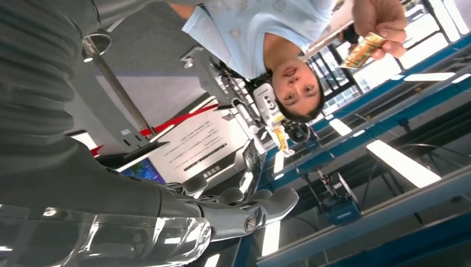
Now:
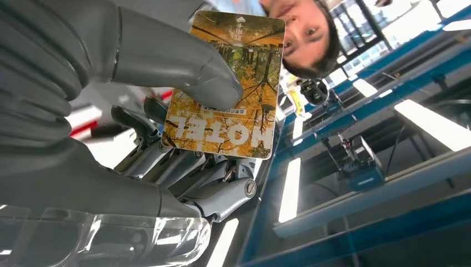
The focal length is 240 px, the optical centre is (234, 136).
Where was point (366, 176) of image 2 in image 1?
[344, 210]
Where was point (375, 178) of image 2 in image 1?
[352, 212]
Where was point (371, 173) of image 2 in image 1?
[348, 208]
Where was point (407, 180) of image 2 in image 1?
[381, 214]
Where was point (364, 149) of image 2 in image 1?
[341, 185]
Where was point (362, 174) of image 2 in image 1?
[341, 208]
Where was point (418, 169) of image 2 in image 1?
[389, 204]
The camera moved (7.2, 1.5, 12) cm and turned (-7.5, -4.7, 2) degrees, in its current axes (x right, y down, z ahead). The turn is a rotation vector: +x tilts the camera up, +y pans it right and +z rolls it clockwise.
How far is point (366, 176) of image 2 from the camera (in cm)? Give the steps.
Same point in image 1: (344, 210)
Lens distortion: small
With the camera's turn undone = (344, 210) rotated by (7.5, 4.7, -2) degrees = (367, 175)
Parallax in x = 367 - 366 = 1 px, too small to triangulate
Depth ≈ 182.7 cm
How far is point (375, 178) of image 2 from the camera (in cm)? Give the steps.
Same point in image 1: (352, 212)
Lens distortion: small
With the camera's turn undone = (352, 212) rotated by (7.5, 4.7, -2) degrees = (375, 177)
Parallax in y = 177 - 178 = -1 px, too small to triangulate
Depth ≈ 180.2 cm
